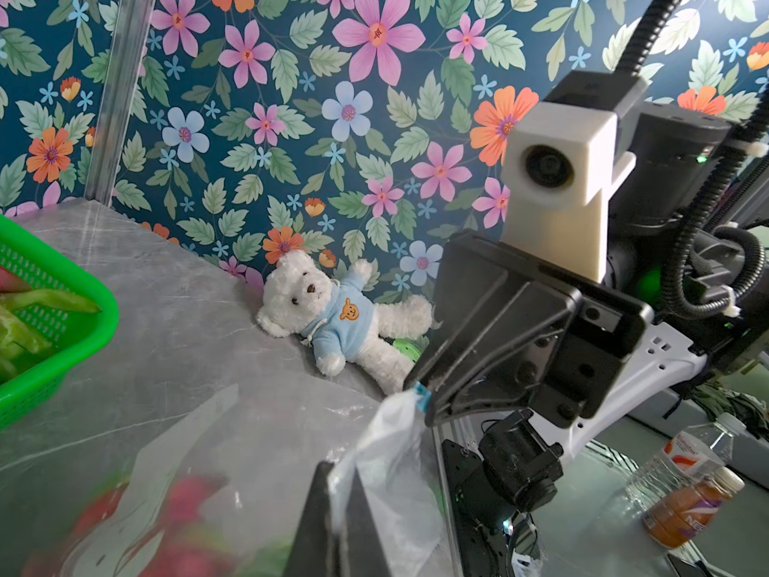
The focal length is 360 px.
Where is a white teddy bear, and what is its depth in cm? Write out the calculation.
Pixel: (317, 307)
Edge pixels: (265, 282), (389, 337)
Size in the image = √((389 - 265)² + (337 - 282)²) = 136 px
Physical size ≈ 24.5 cm
Depth = focal length · physical size / size in the image = 360 · 24.5 / 136 = 64.9 cm
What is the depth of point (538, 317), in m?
0.158
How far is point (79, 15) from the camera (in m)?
0.511
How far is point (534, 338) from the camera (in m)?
0.158
